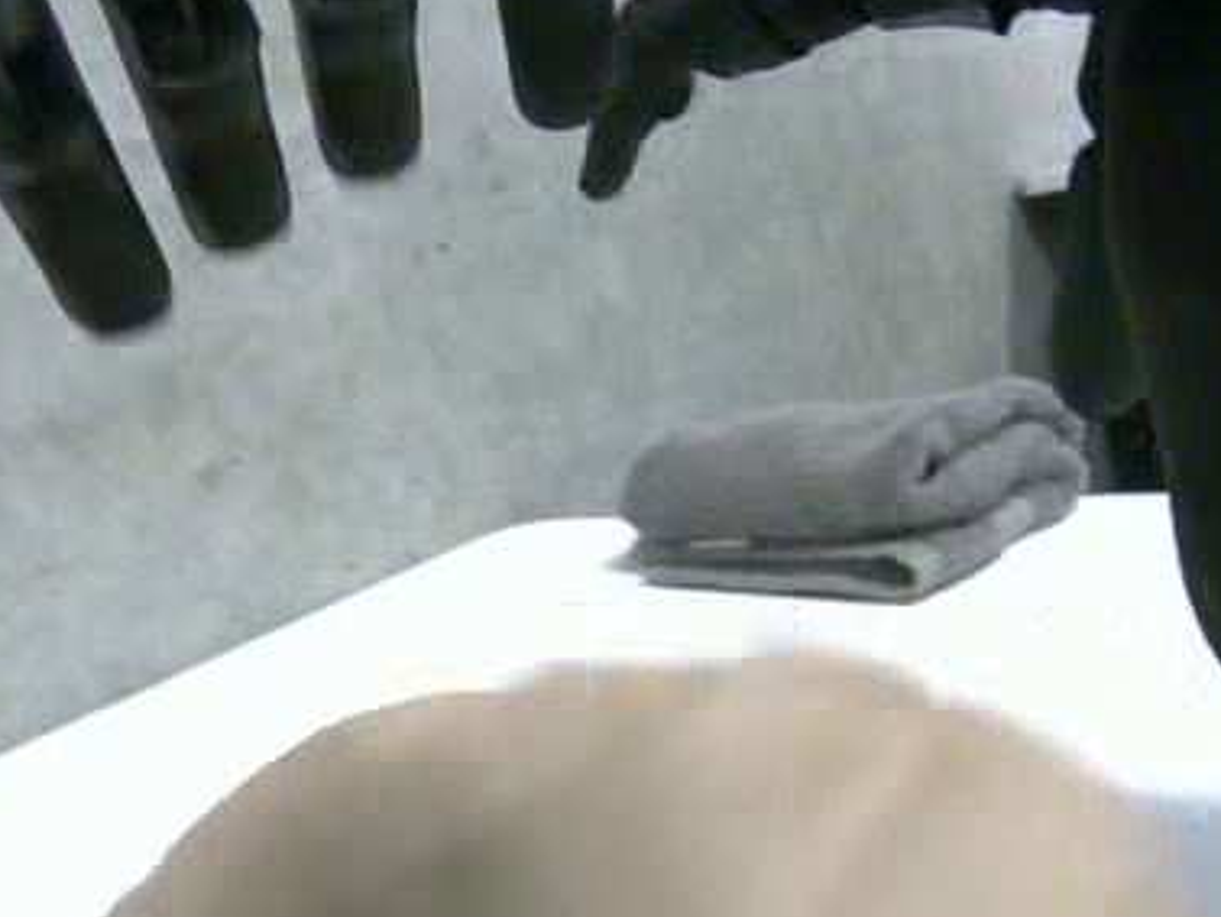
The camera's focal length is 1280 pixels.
**Longest visible extent of the grey towel @ x=879, y=503? Answer in a sentence.**
The overall length of the grey towel @ x=879, y=503 works out to 23cm.

